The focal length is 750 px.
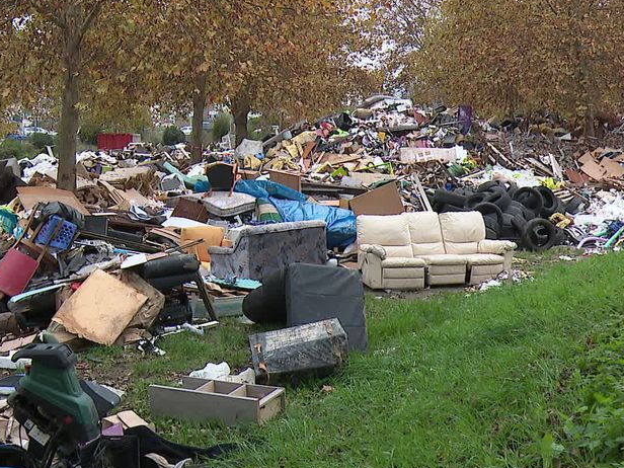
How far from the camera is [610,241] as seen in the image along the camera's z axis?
42.6 feet

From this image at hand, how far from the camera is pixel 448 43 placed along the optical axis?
75.4 ft

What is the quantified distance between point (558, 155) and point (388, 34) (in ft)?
58.4

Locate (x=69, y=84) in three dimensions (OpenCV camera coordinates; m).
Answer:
(-3.53, -2.17, 10.57)

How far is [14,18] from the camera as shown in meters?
10.2

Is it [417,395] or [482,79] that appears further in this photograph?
[482,79]

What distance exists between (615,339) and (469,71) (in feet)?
60.3

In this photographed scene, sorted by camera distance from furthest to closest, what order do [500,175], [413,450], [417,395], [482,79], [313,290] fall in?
[482,79] → [500,175] → [313,290] → [417,395] → [413,450]

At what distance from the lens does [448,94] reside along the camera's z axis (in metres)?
23.6

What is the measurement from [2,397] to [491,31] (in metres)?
19.0

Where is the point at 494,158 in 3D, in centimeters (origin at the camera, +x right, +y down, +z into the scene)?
(476, -198, 1993)

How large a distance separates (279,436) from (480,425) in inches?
50.1

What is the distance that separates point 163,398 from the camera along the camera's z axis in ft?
17.2

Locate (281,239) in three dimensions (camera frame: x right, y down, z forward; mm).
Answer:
(-395, 69, 9486)

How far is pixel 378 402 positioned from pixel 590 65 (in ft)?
59.8

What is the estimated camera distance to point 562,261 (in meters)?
11.4

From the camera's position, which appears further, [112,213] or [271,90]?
[271,90]

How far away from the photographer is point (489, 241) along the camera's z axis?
10.6 metres

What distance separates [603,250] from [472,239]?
3.09m

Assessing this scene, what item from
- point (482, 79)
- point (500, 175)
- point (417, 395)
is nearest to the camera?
point (417, 395)

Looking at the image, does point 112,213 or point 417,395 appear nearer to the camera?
point 417,395

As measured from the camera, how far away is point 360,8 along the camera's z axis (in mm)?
16788

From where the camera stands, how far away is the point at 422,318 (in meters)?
7.48
